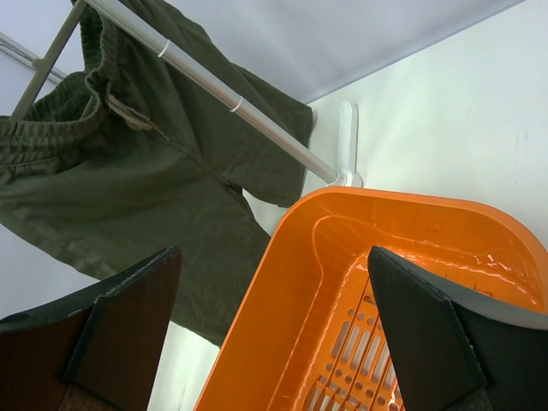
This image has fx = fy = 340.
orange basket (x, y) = (291, 326)
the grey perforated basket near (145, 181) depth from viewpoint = not in frame
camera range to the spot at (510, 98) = 45.5 cm
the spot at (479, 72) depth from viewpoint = 50.6 cm
